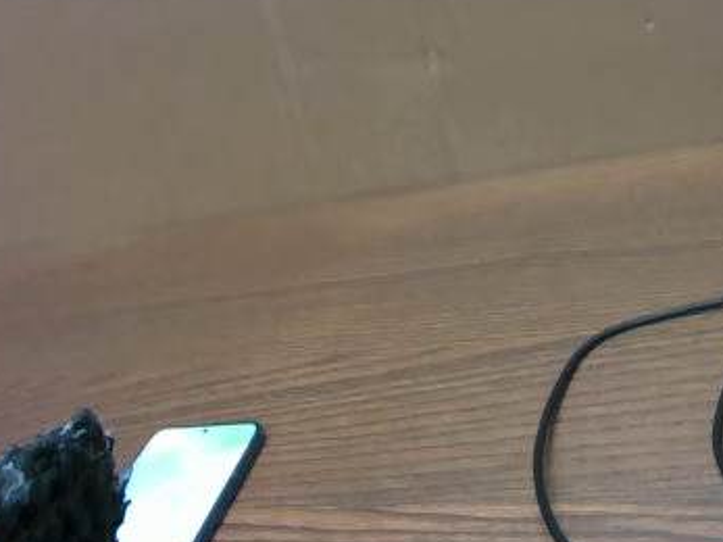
(1) In the wrist view, how should the gripper be shifted to sit in line with the phone? In cm, please. Answer in a sentence.
Solution: The move is 15.0 centimeters left and 21.3 centimeters down.
(2) Advance the TCP 60 centimeters along its approach direction: would it remain short of the charger? (Y/N)
Solution: N
(3) Need depth of the phone from the camera. In cm, please. Tell me briefly.
Solution: About 36.6 centimeters from the camera.
(4) To get my fingers lined up with the charger, which way and how far do I move sideways? In cm, please. Tell me briefly.
Solution: Looks like 9.0 centimeters right.
